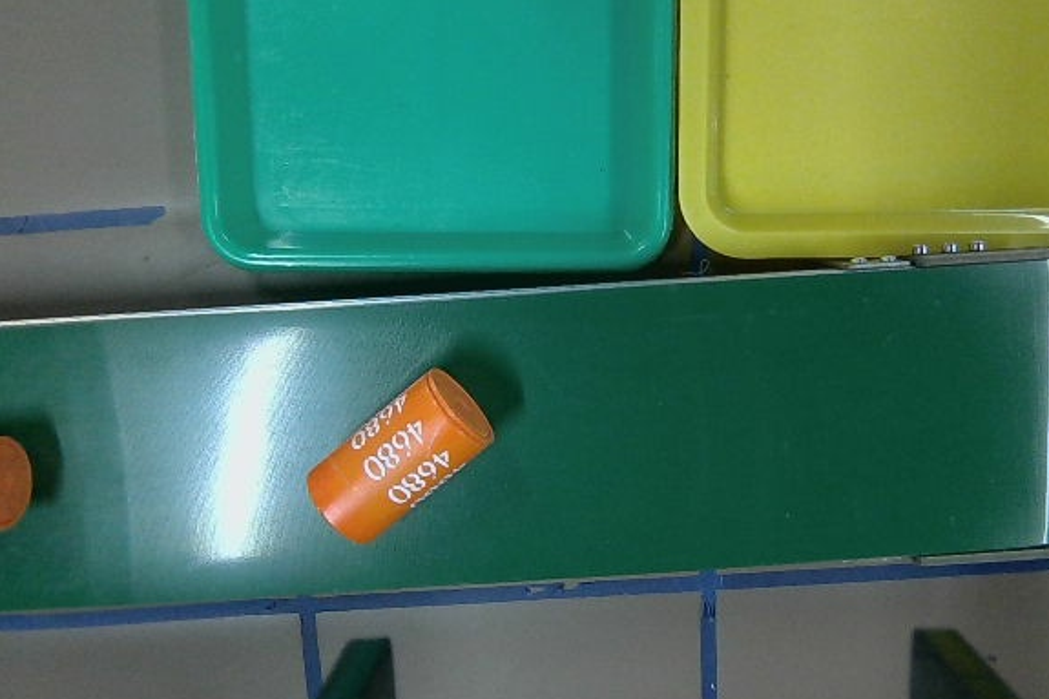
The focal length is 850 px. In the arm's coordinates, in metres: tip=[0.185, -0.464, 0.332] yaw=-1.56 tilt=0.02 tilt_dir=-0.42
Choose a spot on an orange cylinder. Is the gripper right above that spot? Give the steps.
Orange cylinder: at (431, 429)
Spot straight below the gripper: (605, 411)
Gap right in the image ≈ -0.082 m
Gap up in the image ≈ -0.002 m
Image right, in the arm's axes = (cos(yaw), sin(yaw)) = (cos(-1.56), sin(-1.56)) = (0.011, -1.000)
Image up, in the arm's axes = (-sin(yaw), cos(yaw)) = (1.000, 0.011)
Move = gap right × image right + gap up × image up = -0.082 × (0.011, -1.000) + (-0.002) × (1.000, 0.011) = (-0.003, 0.082) m
Target = tip + move = (0.185, -0.464) + (-0.003, 0.082) = (0.182, -0.382) m
Length of the move = √((-0.003)² + 0.082²) = 0.082 m
Lined up (within 0.02 m)? 0.082 ≥ 0.02, so no
